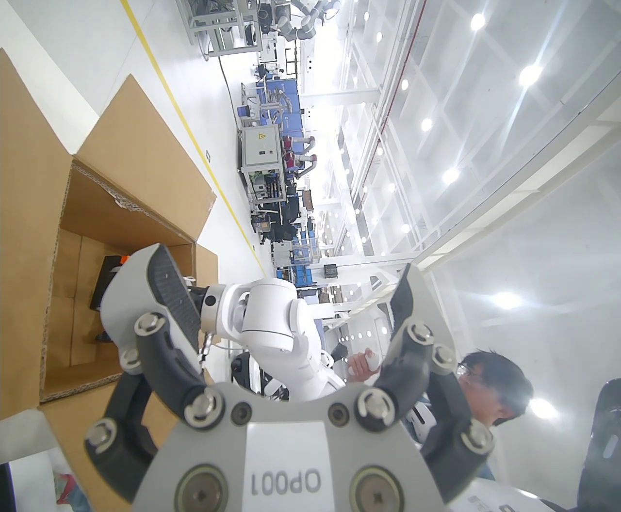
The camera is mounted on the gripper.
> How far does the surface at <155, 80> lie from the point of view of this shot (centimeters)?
172.2 centimeters from the camera.
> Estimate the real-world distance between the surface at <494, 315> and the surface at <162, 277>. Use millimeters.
Approximately 4699 millimeters.
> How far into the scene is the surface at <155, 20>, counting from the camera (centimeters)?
The depth is 167.0 centimeters.
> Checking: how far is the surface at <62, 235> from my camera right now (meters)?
0.351 meters.
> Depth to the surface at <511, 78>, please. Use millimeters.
Looks like 2731 millimeters.
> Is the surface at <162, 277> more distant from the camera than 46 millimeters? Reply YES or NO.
YES
